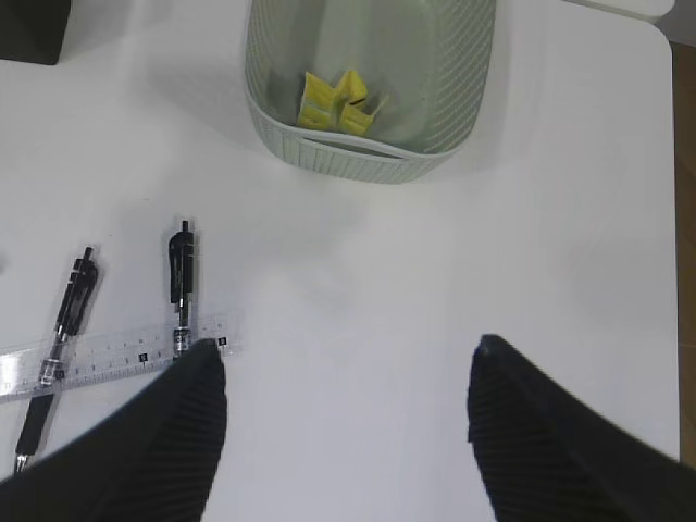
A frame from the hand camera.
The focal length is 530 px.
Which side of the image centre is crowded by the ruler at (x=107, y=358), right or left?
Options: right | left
left
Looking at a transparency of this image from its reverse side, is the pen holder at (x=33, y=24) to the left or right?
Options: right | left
right
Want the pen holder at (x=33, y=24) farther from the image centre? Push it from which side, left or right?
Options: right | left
right
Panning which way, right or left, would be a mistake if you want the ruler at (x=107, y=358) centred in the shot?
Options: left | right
right
